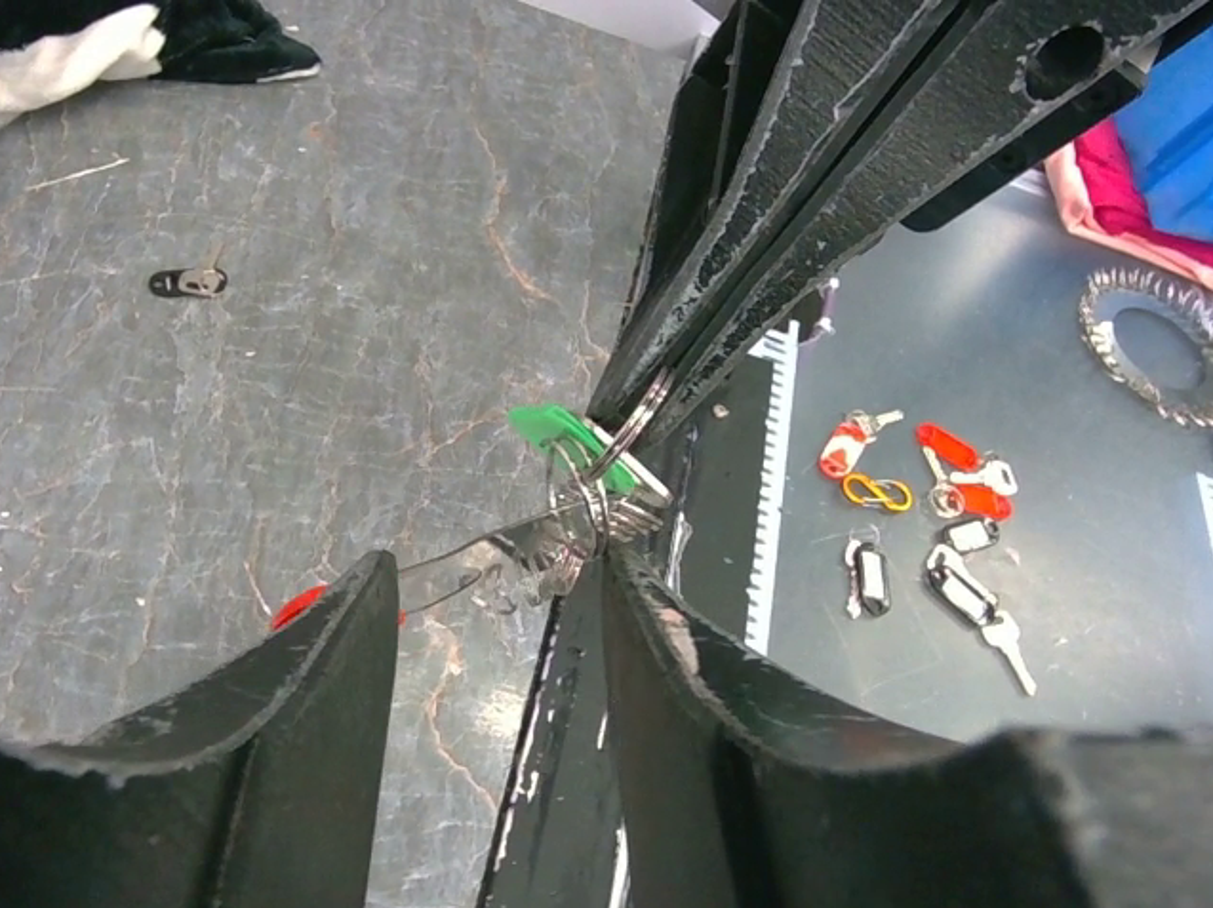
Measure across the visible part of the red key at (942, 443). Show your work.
Physical size ≈ 5.2 cm
Opposite edges: (916, 428), (979, 466)
Size in the image = √((979 - 916)² + (466 - 428)²) = 74 px
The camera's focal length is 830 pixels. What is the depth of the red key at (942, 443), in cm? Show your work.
Depth = focal length · physical size / size in the image = 830 · 5.2 / 74 = 58.3 cm
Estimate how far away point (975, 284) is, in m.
0.693
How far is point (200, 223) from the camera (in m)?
0.560
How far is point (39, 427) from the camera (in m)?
0.466
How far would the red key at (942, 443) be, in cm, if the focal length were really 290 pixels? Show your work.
Depth = focal length · physical size / size in the image = 290 · 5.2 / 74 = 20.4 cm
